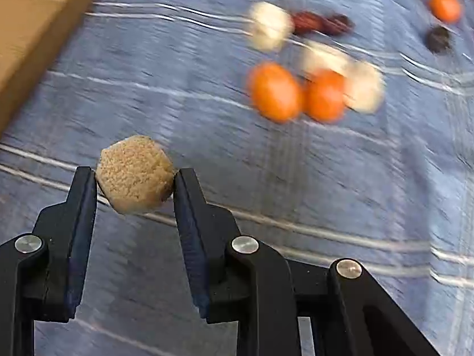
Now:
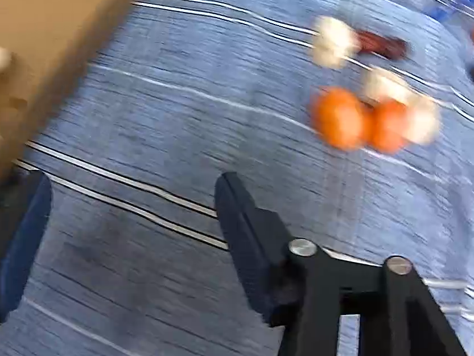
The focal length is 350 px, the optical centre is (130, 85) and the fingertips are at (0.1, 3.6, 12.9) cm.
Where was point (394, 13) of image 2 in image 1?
out of view
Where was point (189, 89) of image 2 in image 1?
[130, 83]
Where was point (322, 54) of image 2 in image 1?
[259, 38]
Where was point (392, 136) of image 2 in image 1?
[333, 107]
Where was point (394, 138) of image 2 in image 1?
[335, 107]
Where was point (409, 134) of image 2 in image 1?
[352, 102]
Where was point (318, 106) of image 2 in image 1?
[254, 86]
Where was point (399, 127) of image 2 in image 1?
[341, 96]
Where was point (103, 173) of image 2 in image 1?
[56, 163]
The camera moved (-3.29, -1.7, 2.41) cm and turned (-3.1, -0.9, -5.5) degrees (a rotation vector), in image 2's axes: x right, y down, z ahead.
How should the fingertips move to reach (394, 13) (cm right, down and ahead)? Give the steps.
Same point in image 1: out of view, so can't triangulate
Estimated depth ≈ 22.9 cm
Right of the camera ≈ 22.2 cm
Down from the camera ≈ -6.1 cm
Offset = (right, down, depth) - fingertips = (22.2, -6.1, 22.9) - (0.1, 3.6, 12.9) = (22.1, -9.7, 10.0) cm
Is that point where the fingertips would close? no
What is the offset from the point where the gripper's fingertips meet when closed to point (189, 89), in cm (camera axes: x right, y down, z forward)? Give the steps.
Same point in image 1: (130, 83)
Lens distortion: small
Corrected for the turn = (130, 83) rotated by (3.1, 0.9, 5.5) degrees = (137, 64)
Parallax in x = 137 - 189 = -52 px
Pixels from centre = 137 - 130 = 7 px
Depth = (focal length * move right - pixels from centre * move ahead) / parallax = (350 * (-3.29) - 7 * 2.41) / (-52) = (-1151.5 - 16.87) / (-52) = -1168.37 / (-52) = 22.5 cm
Right of the camera = (x - centre x) * depth / focal length = (189 - 130) * 22.5 / 350 = 3.8 cm
Down from the camera = (y - centre y) * depth / focal length = (89 - 85) * 22.5 / 350 = 0.3 cm
Offset = (right, down, depth) - fingertips = (3.8, 0.3, 22.5) - (0.1, 3.6, 12.9) = (3.7, -3.3, 9.6) cm
Is that point where the fingertips would close? no
